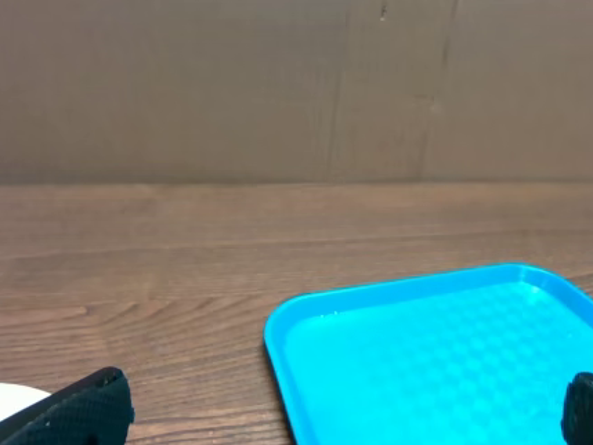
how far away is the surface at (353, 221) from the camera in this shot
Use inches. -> 21.3 inches
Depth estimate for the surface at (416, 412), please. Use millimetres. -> 293 millimetres
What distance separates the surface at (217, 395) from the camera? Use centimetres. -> 30.6 centimetres
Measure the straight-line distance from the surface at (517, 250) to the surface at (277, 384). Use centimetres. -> 34.2 centimetres
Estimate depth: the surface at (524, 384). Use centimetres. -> 31.6 centimetres
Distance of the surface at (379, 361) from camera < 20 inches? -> yes
